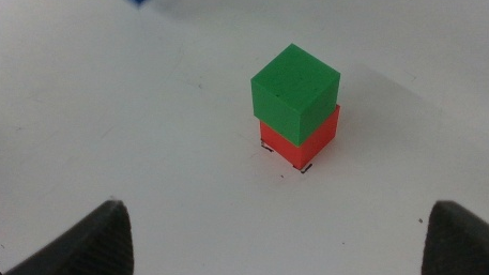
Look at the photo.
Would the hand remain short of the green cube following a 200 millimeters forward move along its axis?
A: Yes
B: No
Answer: A
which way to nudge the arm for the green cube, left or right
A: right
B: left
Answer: A
